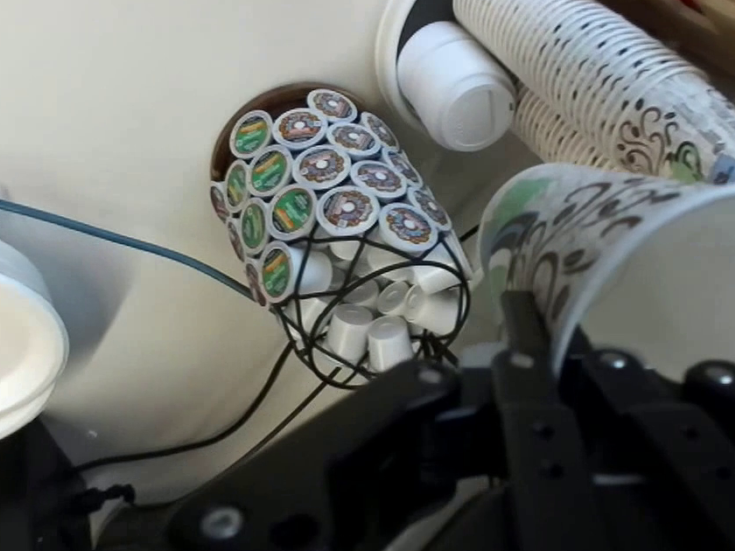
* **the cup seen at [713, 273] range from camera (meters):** 0.164
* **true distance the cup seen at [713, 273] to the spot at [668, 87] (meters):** 0.320
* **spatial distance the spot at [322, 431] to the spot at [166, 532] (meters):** 0.029
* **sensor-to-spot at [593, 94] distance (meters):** 0.471
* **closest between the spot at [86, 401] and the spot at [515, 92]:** spot at [515, 92]
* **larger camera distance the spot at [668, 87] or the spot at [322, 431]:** spot at [668, 87]
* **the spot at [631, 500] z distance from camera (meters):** 0.090
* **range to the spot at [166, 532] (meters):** 0.084
